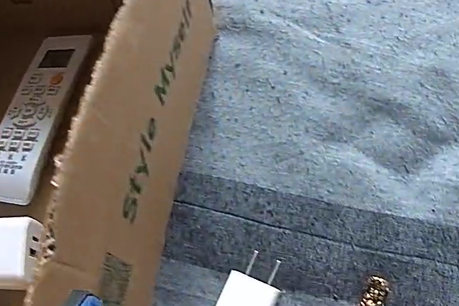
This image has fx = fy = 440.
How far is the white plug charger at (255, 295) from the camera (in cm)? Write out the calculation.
Real size: about 2.8 cm
Edges: (225, 282), (275, 304)
Apparent size = sqrt((275 - 225)^2 + (304 - 282)^2) = 55 px
Distance from the camera = focal length * real size / apparent size = 440 * 2.8 / 55 = 22.4 cm
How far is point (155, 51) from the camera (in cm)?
19.7
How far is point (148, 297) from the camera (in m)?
0.22
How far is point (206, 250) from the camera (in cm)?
24.1
